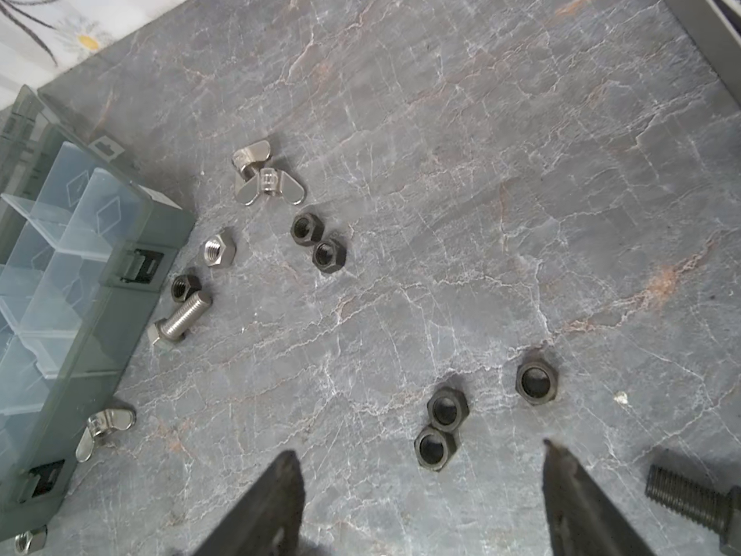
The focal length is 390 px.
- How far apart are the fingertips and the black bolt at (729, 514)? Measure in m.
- approx 0.155 m
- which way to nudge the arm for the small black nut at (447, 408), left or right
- It's right for the small black nut at (447, 408).
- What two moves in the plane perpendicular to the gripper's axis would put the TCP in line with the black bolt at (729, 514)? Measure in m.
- Move 0.129 m right and 0.078 m down.
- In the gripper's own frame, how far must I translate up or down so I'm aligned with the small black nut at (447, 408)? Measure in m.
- Move the gripper 0.094 m down.
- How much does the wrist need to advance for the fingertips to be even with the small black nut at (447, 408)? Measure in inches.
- 4.1 in from the fingertips.
